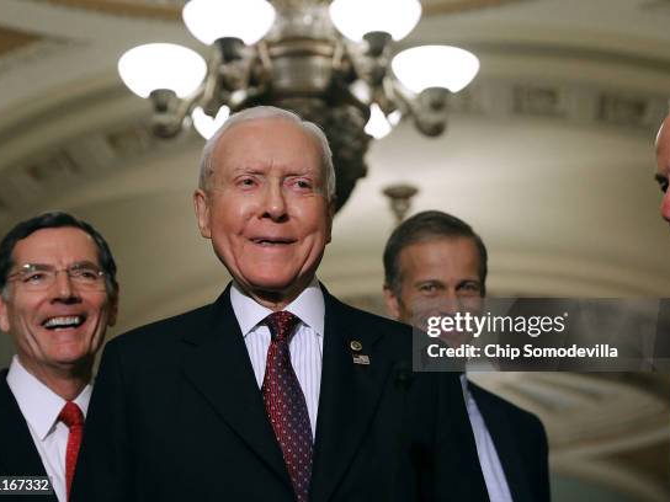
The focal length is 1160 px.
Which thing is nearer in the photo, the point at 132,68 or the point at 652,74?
the point at 132,68

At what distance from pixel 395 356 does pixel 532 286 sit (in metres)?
8.04

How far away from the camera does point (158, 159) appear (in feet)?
24.5

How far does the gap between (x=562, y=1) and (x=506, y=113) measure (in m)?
1.17

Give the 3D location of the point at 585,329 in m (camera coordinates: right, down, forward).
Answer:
(0.42, 0.13, 1.95)

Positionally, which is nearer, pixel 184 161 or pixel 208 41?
pixel 208 41

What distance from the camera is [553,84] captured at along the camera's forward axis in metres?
6.60

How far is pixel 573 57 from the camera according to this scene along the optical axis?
635 centimetres

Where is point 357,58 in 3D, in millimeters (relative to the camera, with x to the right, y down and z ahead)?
(91, -767, 4601)

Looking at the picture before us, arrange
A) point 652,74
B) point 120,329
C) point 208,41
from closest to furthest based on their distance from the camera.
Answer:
point 208,41, point 652,74, point 120,329

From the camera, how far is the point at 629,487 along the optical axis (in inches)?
542

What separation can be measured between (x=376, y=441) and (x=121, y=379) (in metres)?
0.37

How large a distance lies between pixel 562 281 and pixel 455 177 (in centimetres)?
194

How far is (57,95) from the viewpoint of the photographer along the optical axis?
21.6 ft

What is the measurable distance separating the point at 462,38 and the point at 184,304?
405cm

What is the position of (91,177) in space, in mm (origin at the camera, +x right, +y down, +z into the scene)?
(-1585, -477, 7549)

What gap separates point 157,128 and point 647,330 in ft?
9.72

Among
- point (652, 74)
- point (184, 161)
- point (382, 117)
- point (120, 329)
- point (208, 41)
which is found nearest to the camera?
point (208, 41)

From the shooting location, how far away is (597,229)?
342 inches

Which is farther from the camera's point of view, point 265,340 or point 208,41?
point 208,41

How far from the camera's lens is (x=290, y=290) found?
5.60 feet

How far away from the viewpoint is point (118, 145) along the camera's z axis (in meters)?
7.21

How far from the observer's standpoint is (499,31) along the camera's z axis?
6.24 metres
